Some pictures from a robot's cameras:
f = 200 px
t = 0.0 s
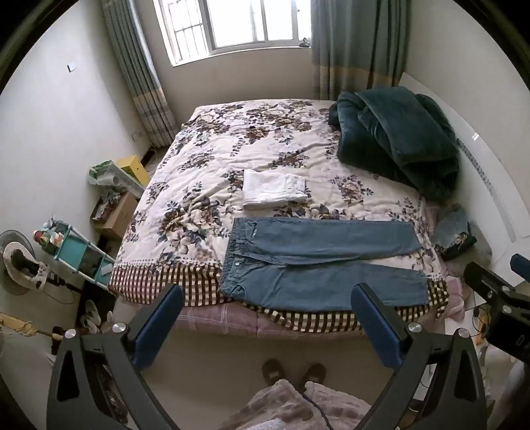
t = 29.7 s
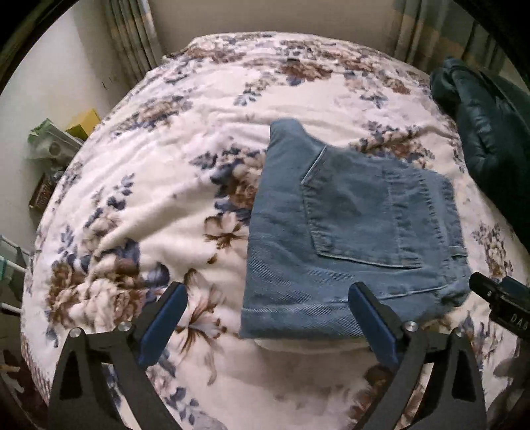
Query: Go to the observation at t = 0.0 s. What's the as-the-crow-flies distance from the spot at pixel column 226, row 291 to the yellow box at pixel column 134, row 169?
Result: Approximately 163.7 centimeters
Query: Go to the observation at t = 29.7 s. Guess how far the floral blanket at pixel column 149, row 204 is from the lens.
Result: Approximately 27.1 centimeters
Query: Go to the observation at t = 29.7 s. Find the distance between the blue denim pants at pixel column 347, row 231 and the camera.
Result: Approximately 18.4 centimeters
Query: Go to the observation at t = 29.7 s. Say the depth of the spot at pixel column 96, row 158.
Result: Approximately 35.0 centimeters
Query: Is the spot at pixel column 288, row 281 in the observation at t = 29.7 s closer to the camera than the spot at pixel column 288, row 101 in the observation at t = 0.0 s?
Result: Yes
